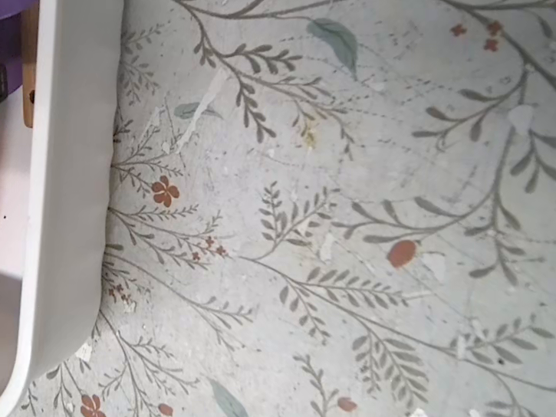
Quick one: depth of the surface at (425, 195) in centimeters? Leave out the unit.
21
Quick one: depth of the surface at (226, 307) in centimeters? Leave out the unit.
24
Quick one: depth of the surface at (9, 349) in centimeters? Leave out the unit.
25
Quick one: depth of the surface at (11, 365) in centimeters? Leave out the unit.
24
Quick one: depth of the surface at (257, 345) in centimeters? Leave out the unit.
23
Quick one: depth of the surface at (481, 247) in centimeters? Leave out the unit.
20
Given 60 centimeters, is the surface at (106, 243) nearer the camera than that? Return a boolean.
True
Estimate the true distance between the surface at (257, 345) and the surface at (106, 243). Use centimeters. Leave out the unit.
9
